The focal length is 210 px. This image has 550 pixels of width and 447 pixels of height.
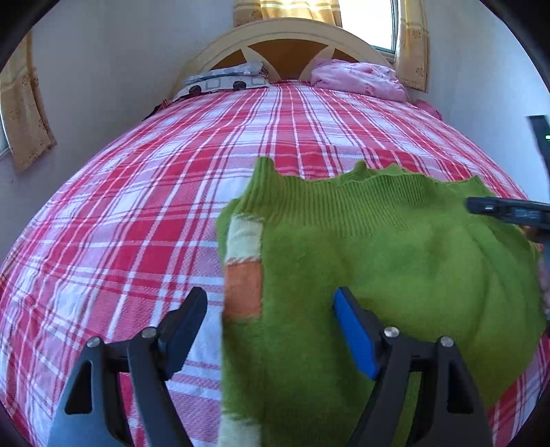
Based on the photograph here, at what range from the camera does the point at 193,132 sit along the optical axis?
1.407 ft

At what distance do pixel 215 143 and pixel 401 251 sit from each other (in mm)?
338

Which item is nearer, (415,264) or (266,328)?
(266,328)

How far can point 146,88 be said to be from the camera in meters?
1.248

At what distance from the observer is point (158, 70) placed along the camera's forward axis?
45.39 inches

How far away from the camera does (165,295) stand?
147 millimetres

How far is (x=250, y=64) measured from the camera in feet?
3.364

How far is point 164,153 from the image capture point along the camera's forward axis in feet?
1.137

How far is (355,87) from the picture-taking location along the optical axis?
2.823ft

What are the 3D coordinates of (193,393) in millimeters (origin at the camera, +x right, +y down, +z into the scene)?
(-46, 97, 96)

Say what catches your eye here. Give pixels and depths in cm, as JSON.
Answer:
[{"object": "red-and-white plaid bedspread", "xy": [154, 192], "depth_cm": 25.0}, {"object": "green knitted sweater", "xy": [378, 254], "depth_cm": 13.7}]

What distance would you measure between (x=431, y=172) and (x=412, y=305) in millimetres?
281

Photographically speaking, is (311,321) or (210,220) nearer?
(311,321)

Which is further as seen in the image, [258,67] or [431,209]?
[258,67]

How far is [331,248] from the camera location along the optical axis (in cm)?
14.2

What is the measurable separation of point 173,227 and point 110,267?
0.081 m

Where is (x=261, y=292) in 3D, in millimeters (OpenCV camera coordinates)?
(-4, 31, 112)

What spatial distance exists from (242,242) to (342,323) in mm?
79
